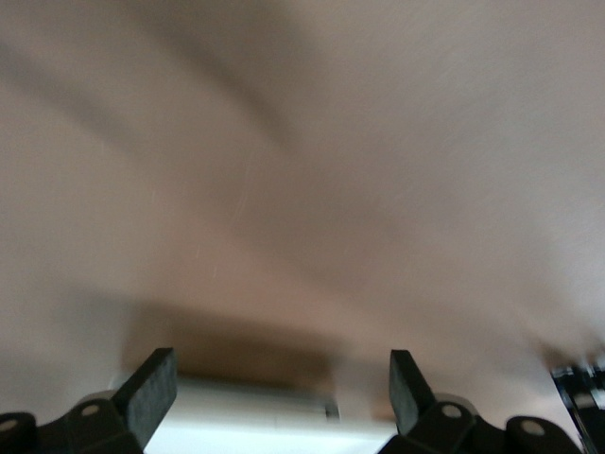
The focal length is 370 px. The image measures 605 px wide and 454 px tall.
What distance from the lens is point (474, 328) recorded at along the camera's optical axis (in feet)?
1.23

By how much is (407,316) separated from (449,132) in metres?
0.20

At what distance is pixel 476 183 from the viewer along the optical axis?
24.1 centimetres

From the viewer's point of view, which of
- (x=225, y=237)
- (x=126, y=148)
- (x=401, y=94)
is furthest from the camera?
(x=225, y=237)

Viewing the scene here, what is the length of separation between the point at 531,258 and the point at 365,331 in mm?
166

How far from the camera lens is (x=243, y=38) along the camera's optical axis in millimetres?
177

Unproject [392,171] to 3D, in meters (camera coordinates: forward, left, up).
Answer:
(0.234, -0.056, 0.038)

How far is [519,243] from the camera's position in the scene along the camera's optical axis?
28.3 cm

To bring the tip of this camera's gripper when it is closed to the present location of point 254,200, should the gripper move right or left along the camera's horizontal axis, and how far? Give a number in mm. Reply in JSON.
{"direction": "left", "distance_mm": 24}

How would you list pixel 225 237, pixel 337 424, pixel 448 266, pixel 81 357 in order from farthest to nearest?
pixel 337 424, pixel 81 357, pixel 448 266, pixel 225 237

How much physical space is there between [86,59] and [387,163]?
17.3 centimetres

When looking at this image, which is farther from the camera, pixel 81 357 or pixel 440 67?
pixel 81 357

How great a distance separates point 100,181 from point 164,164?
46mm

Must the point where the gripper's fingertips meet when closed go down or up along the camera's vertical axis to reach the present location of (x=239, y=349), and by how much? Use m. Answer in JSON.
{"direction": "down", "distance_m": 0.066}

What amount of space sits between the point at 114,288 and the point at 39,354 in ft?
0.56

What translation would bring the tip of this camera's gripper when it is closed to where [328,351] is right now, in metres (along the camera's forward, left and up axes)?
(0.238, -0.036, -0.070)

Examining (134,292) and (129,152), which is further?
(134,292)

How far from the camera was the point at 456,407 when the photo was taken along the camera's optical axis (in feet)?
0.34

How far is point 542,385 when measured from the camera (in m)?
0.48

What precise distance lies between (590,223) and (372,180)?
0.17 m

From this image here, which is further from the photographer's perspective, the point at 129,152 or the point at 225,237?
the point at 225,237

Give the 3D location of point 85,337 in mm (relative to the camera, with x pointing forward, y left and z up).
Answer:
(372, 225, -109)

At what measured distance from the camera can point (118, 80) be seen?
0.623ft

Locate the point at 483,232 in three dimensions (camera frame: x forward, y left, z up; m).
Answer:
(0.274, -0.134, -0.001)

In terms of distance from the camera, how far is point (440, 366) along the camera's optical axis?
1.421ft

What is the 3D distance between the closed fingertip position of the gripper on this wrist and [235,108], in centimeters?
13.8

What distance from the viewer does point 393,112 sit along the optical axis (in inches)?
8.07
